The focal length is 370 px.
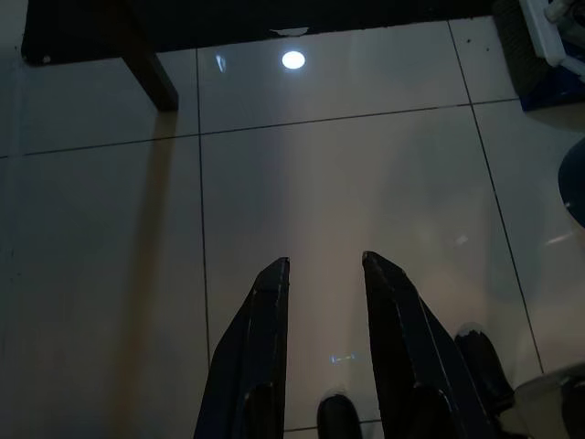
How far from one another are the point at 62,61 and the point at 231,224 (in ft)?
1.799

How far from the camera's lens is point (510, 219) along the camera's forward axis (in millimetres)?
704

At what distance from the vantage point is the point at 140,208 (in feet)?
2.424

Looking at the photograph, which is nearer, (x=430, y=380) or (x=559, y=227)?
(x=430, y=380)

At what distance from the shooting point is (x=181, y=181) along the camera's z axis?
29.47 inches

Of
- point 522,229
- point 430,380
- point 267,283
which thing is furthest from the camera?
point 522,229

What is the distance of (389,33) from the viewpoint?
2.657 ft

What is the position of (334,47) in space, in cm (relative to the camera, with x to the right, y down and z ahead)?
(8.7, -38.3, 80.9)

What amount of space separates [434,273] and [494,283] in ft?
0.360

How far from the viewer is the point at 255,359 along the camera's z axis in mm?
72

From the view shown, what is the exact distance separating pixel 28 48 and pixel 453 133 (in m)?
0.951

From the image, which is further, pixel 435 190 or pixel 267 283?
pixel 435 190

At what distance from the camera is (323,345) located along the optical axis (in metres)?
0.651

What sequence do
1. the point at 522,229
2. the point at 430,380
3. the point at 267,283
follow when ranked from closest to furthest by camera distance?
1. the point at 430,380
2. the point at 267,283
3. the point at 522,229

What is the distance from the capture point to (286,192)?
733 millimetres

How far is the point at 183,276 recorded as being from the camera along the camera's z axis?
27.62 inches

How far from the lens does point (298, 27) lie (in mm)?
823

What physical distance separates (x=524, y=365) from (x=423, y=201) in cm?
33.5

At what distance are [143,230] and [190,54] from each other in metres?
0.404

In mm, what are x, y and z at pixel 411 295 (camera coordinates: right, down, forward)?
(27, 17, 86)

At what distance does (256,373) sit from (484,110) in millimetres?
833

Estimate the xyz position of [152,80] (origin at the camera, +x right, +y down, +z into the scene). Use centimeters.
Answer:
(-27.0, -26.8, 69.8)
